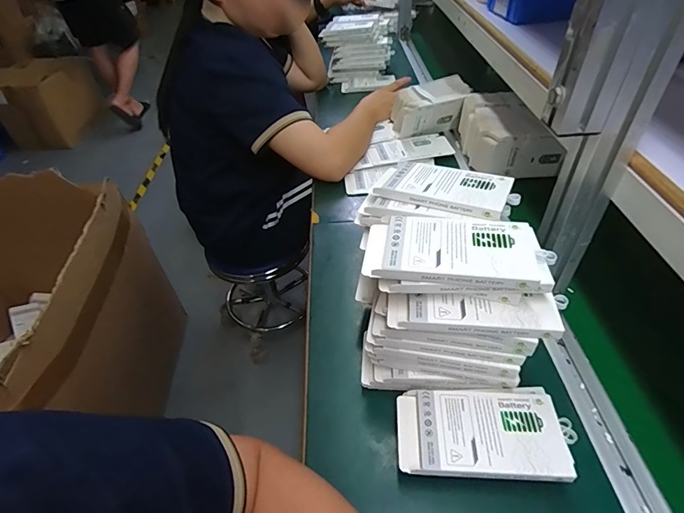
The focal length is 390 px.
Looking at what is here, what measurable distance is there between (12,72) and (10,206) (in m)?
1.355

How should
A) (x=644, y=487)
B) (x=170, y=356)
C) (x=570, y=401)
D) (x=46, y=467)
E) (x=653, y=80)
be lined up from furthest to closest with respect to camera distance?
(x=170, y=356)
(x=570, y=401)
(x=644, y=487)
(x=653, y=80)
(x=46, y=467)

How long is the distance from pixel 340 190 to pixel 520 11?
423mm

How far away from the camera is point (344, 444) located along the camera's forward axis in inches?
16.48

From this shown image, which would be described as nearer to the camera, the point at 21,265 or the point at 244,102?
the point at 244,102

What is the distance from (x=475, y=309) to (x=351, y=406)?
0.618 feet

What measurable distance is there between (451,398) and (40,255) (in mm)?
1278

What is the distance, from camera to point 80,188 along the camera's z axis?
1047 millimetres

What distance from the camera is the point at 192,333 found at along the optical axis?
1660mm

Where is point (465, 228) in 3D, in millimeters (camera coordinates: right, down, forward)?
(120, -27, 378)

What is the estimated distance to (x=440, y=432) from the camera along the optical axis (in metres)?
0.376

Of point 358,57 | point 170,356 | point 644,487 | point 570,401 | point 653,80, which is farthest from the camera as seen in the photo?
point 170,356

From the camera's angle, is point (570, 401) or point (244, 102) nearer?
point (570, 401)

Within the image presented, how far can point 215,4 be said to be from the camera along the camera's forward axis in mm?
743

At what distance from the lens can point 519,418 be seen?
0.381 m

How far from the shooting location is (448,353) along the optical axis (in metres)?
0.386

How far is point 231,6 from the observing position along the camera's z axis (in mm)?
745

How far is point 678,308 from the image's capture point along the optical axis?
74.6cm

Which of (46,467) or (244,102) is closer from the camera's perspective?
(46,467)

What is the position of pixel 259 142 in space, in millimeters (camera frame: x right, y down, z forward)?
(-159, -219, 753)

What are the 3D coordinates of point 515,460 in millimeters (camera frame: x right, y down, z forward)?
(157, 185, 355)

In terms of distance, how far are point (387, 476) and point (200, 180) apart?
781 millimetres

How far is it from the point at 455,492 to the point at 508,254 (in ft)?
0.755
